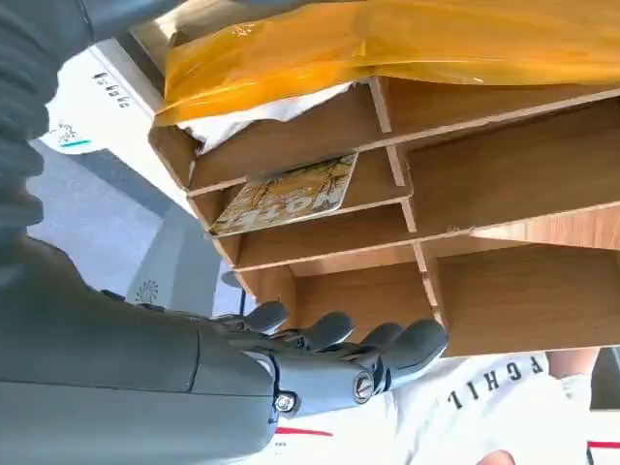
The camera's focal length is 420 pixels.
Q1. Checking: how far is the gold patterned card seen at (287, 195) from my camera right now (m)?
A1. Depth: 0.161 m.

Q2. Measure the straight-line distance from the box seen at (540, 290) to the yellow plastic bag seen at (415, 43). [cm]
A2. Close to 15.8 cm.

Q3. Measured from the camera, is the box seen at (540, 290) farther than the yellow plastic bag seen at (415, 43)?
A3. yes

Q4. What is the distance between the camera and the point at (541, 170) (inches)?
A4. 7.1 in or so.

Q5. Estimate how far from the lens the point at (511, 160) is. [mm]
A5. Roughly 190 mm.

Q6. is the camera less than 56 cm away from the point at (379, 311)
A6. yes

